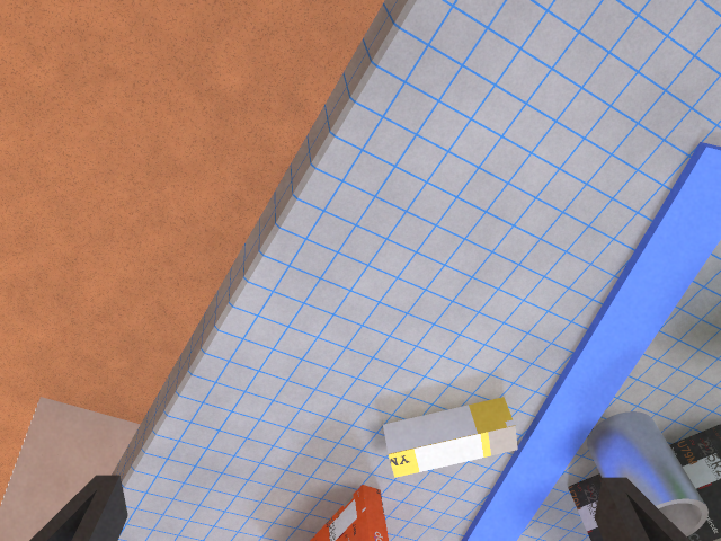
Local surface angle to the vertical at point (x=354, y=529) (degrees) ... 0
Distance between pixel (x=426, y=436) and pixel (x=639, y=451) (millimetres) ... 109
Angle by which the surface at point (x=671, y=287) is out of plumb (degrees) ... 90
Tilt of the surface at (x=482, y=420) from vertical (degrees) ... 0
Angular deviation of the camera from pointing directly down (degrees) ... 37
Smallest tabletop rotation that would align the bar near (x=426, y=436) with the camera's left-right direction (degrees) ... 12
